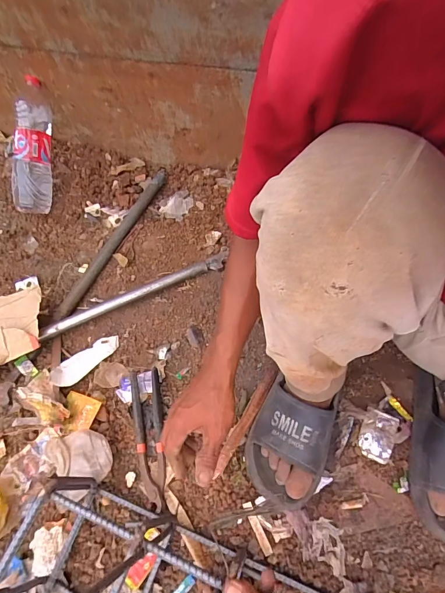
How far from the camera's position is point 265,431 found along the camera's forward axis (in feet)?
1.718

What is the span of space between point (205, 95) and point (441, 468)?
777mm

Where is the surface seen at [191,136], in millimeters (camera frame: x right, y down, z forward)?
(-74, -380, 831)

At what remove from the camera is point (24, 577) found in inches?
19.28

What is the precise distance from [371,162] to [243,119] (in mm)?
651

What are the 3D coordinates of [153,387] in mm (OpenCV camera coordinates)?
(-122, 161, 618)

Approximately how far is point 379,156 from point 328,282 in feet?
0.207

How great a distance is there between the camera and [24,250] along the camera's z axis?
0.852m

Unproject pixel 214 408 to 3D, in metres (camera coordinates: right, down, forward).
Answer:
(-0.010, 0.133, 0.415)

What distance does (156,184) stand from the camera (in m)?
0.882

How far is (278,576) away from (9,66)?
1.174m

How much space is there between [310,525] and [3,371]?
0.602 meters

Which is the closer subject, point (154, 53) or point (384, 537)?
point (384, 537)

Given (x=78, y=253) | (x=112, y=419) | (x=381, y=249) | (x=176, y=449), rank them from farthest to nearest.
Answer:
(x=78, y=253) > (x=112, y=419) > (x=176, y=449) > (x=381, y=249)

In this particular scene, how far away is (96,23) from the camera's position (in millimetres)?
699

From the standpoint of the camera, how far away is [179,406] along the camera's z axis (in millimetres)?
429

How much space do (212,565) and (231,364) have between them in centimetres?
30.2

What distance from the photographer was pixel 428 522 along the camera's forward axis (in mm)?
480

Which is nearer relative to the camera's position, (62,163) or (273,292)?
(273,292)

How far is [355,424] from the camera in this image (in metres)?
0.554

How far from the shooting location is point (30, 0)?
69.6 cm

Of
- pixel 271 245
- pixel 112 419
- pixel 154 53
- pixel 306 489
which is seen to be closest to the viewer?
pixel 271 245

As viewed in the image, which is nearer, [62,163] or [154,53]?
[154,53]
